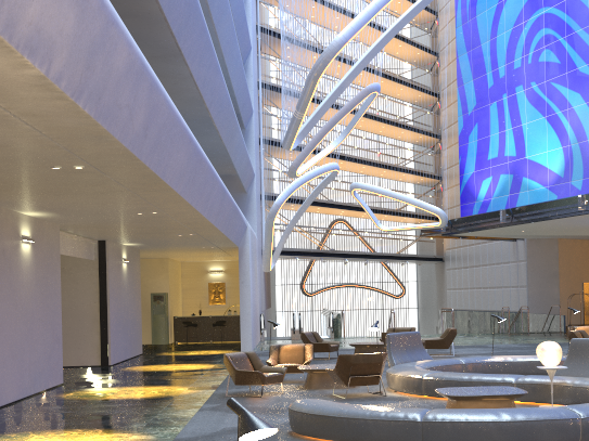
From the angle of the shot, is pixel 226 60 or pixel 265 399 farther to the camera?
pixel 226 60

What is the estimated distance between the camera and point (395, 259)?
5471 cm

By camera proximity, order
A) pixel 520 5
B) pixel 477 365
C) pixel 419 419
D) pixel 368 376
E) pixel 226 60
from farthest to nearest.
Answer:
pixel 520 5 > pixel 226 60 > pixel 477 365 > pixel 368 376 > pixel 419 419

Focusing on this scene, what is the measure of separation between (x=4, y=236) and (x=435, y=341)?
13.3 m

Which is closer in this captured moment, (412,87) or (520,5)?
(520,5)

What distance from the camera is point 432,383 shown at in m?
15.6

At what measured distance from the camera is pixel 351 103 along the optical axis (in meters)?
29.9

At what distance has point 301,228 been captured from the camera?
46.9 m

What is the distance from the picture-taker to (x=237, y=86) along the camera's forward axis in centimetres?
3214

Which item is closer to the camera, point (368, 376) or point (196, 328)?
point (368, 376)

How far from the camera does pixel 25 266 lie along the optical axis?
18.2 meters

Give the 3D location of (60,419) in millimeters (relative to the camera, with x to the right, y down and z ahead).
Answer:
(-3522, 3001, 14359)

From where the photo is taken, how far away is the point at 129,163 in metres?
12.0

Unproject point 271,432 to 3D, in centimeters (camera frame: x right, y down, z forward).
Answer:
(-10, 95, 425)

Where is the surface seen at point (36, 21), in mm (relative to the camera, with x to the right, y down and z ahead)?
(-1758, -1354, 6713)

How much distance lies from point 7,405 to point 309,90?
1175cm

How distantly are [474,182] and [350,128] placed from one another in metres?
10.8

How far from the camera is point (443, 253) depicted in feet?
209

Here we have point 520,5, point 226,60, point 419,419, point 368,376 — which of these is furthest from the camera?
point 520,5

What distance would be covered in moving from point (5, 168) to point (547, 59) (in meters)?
26.8

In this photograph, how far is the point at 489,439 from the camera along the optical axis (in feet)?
33.8

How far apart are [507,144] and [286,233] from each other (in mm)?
9367

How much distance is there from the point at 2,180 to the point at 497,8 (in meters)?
29.1
